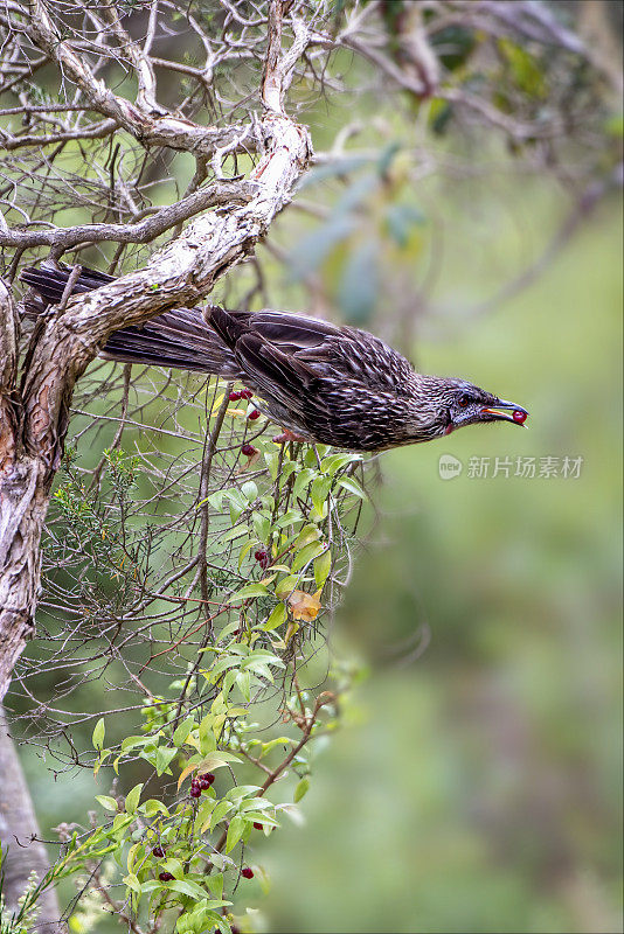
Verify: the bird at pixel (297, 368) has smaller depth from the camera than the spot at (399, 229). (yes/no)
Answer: yes
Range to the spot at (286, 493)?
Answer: roughly 93.7 centimeters
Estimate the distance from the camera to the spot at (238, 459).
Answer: roughly 97.4 centimeters
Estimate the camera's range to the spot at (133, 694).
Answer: roughly 92.6 centimeters
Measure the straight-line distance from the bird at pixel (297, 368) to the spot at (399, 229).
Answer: roughly 35.2 centimeters
